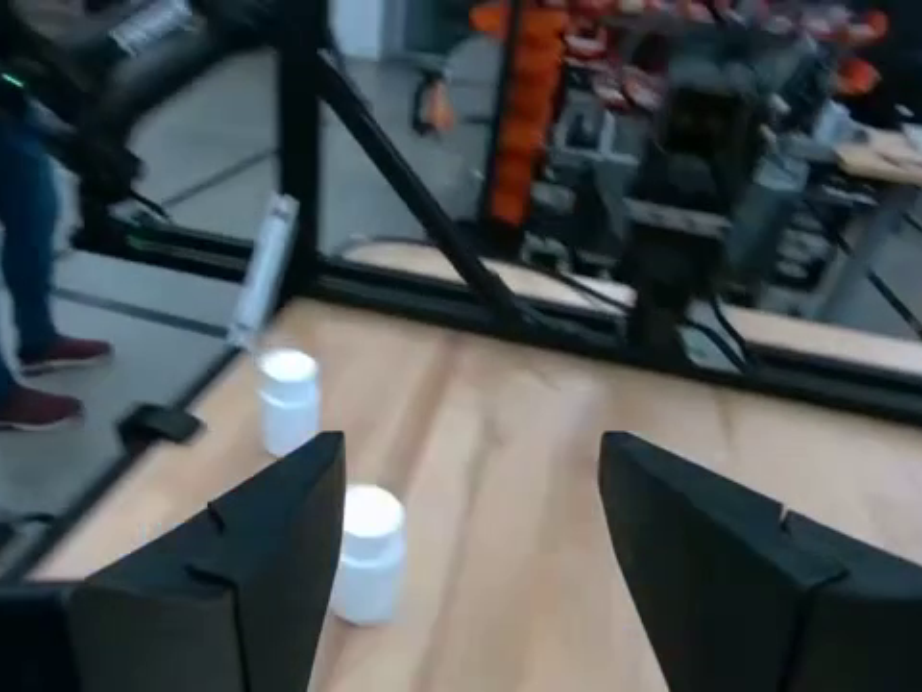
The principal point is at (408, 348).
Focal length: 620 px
1. Using a camera-centered coordinate system with x right, y down, z forward, where is the bottle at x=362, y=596, in cm?
[-2.5, 13.1, 32.8]
